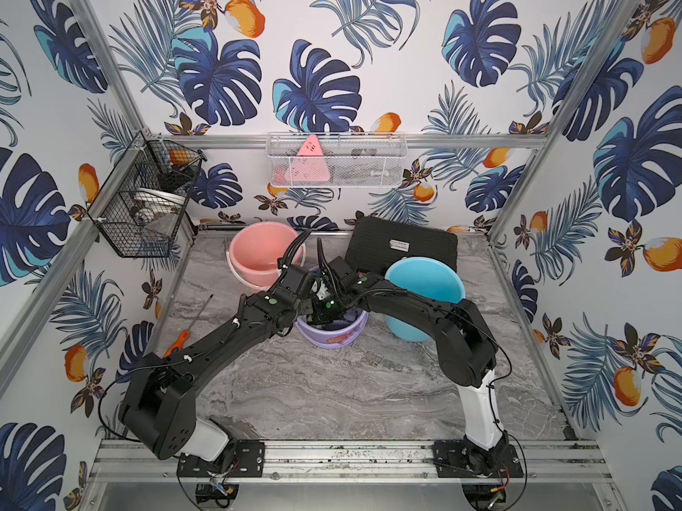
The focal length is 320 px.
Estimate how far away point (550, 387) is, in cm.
91.3
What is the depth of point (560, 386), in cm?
91.6
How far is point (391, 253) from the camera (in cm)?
109.9
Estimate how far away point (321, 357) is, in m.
0.924
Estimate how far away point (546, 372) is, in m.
0.949
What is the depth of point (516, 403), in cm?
84.8
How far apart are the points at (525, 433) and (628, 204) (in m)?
0.589
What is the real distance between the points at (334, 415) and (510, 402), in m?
0.472
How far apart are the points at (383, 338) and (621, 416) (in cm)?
56.4
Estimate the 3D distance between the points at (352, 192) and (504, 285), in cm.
62.6
